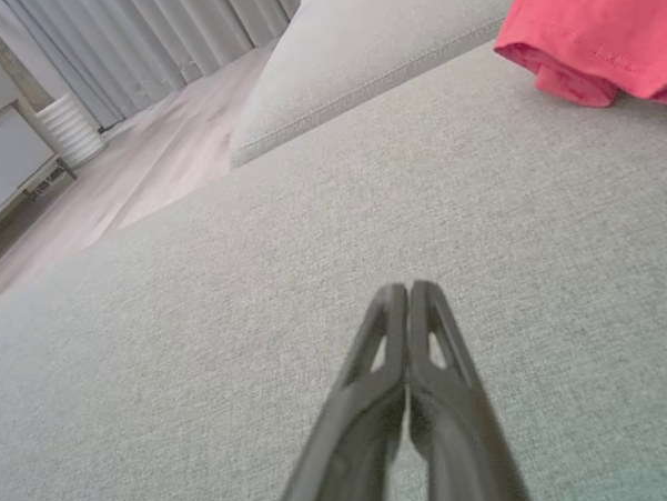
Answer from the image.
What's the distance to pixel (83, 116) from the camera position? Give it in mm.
Looks like 3570 millimetres.

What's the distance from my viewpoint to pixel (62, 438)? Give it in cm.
Maybe 29.1 centimetres.

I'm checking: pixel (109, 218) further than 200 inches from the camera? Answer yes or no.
no

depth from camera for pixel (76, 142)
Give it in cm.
Around 348.2 centimetres.

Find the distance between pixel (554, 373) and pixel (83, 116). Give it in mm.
3856 millimetres

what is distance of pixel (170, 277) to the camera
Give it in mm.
About 363 millimetres.

